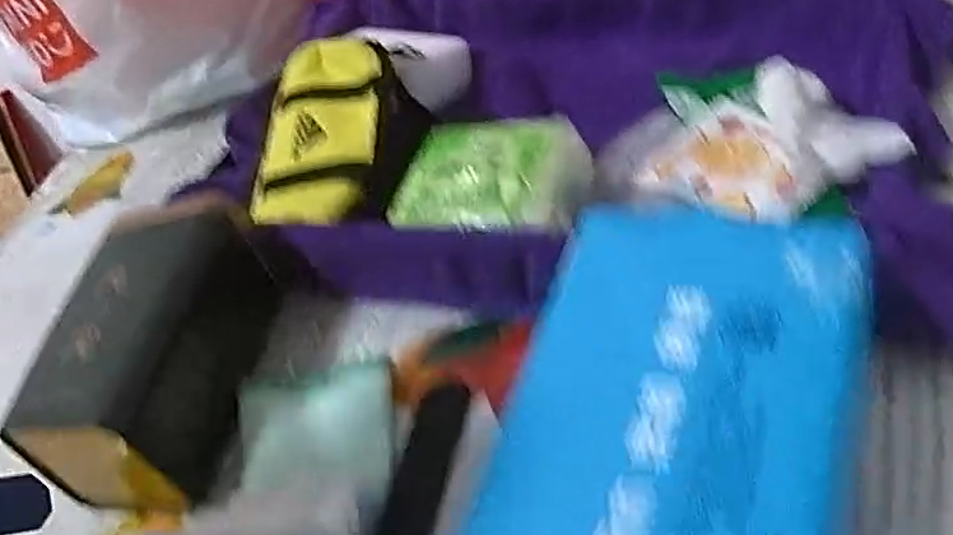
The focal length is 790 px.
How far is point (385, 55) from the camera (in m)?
0.360
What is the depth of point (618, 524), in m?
0.170
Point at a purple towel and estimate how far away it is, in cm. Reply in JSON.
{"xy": [584, 51], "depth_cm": 40.9}
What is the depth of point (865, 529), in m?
0.213
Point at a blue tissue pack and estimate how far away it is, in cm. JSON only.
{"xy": [682, 418], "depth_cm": 18.2}
